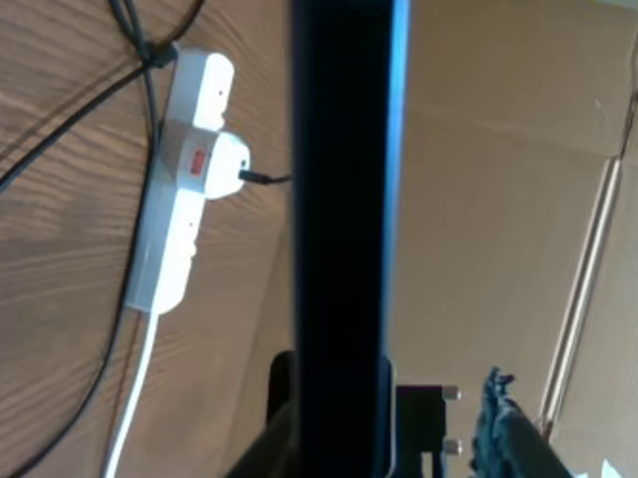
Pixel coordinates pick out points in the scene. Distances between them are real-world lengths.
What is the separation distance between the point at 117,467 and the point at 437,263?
49.5 cm

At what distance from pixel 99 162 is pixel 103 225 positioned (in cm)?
4.8

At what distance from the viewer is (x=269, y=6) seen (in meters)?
0.615

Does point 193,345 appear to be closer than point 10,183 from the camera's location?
No

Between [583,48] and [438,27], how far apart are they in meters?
0.207

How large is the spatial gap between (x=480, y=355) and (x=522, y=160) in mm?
282

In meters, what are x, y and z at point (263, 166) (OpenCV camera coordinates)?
(-0.063, -0.086, 0.742)

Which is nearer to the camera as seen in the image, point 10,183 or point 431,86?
point 10,183

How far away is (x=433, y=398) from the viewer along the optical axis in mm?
207

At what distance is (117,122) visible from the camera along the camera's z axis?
1.354ft

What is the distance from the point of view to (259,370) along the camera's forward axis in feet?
3.018

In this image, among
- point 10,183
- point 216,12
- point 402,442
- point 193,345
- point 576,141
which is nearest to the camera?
point 402,442

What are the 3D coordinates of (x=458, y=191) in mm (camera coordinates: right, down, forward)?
(200, -68, 870)

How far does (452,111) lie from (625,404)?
47.8 cm

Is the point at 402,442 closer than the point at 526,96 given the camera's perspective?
Yes

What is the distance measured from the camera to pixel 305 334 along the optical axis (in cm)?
6.2

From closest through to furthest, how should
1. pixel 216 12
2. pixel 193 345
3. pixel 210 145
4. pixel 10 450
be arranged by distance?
pixel 10 450, pixel 210 145, pixel 216 12, pixel 193 345

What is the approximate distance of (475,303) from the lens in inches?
34.18

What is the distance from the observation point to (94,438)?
0.505 m

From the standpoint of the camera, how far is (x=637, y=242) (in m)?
0.820

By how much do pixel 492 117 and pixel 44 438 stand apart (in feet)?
2.216

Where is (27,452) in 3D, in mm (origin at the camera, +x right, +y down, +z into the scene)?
(-184, 136, 418)

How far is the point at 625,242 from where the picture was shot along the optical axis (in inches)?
32.41
